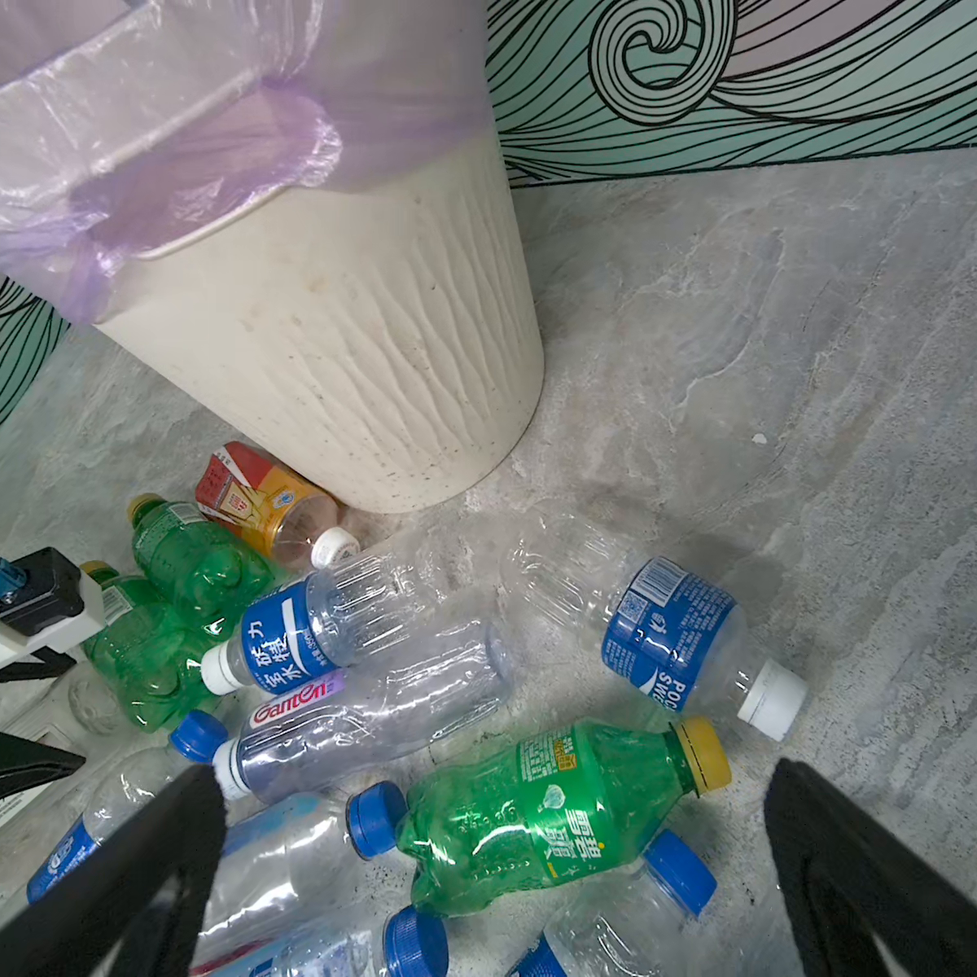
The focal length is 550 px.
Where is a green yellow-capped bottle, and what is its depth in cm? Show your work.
Pixel: (541, 812)
Endpoints: (407, 854), (725, 755)
Span in pixels = sqrt((725 - 407)**2 + (854 - 755)**2) = 333 px
Actual span ~ 15.5 cm
Depth = focal length * actual span / span in pixels = 550 * 15.5 / 333 = 25.6 cm
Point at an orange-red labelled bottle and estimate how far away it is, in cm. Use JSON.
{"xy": [255, 499], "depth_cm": 38.7}
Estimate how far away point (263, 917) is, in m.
0.27
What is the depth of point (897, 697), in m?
0.28
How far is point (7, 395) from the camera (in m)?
0.69
